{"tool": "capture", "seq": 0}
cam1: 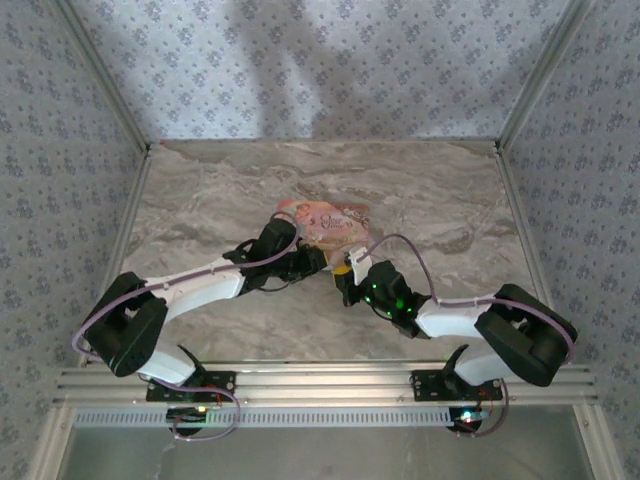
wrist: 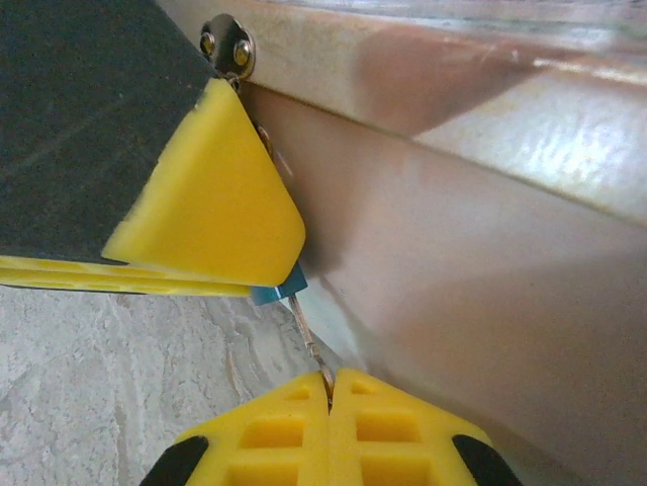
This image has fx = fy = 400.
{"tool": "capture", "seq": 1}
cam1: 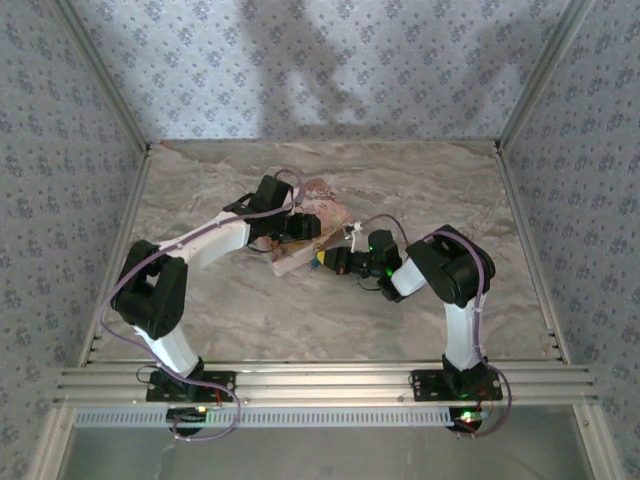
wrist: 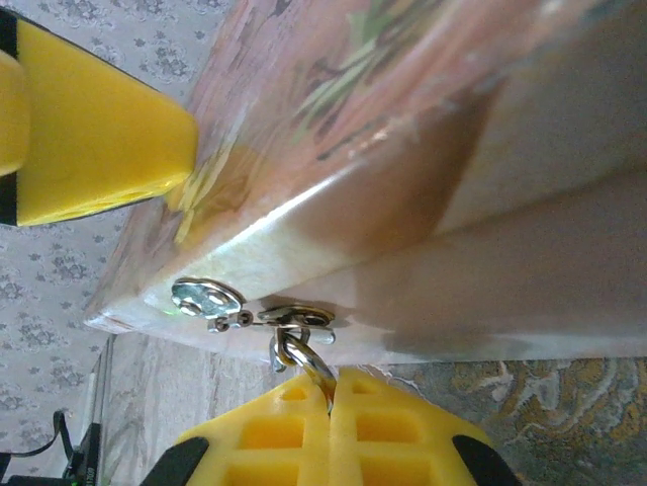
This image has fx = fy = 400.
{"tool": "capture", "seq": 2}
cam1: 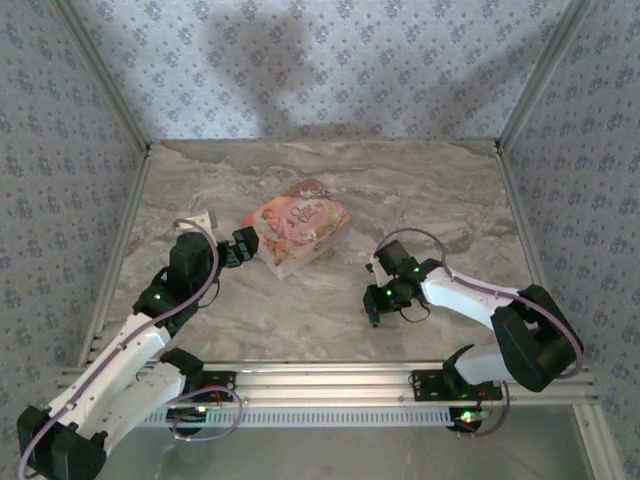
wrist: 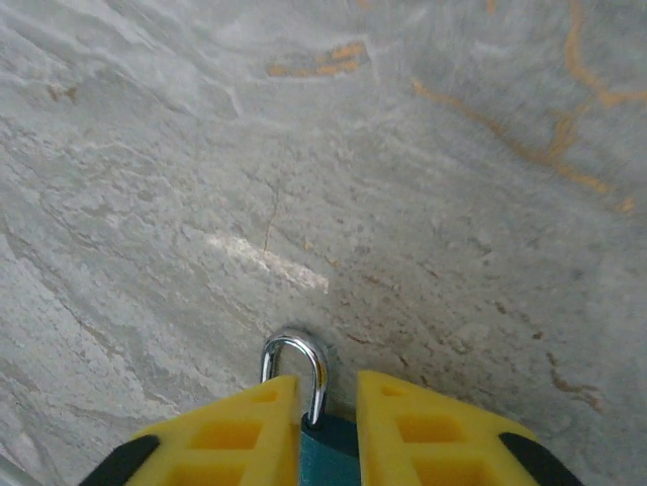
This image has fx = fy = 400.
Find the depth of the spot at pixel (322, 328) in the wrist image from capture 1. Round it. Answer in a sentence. The camera is 4 in from the spot at pixel (322, 328) in the wrist image from capture 1.
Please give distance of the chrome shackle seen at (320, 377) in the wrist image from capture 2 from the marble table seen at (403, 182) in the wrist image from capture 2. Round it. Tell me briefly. Just about 2 in.
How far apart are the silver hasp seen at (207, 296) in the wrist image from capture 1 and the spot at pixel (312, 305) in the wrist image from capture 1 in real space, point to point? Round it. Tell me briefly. That's roughly 1 in.
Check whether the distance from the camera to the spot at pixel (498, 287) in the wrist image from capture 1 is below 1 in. No
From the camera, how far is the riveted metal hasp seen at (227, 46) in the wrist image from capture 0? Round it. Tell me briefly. That's 3 in.
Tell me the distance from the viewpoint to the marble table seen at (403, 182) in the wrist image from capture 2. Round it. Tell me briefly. 3 in.
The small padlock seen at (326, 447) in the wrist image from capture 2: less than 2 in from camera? No
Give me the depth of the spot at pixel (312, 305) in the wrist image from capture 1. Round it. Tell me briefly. Depth: 3 in.
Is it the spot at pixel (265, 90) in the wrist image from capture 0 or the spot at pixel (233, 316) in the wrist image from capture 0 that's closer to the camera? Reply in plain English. the spot at pixel (265, 90) in the wrist image from capture 0
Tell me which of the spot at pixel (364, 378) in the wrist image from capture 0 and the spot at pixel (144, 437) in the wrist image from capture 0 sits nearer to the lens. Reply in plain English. the spot at pixel (364, 378) in the wrist image from capture 0
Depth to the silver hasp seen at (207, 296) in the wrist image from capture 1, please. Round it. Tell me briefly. It's about 3 in away.
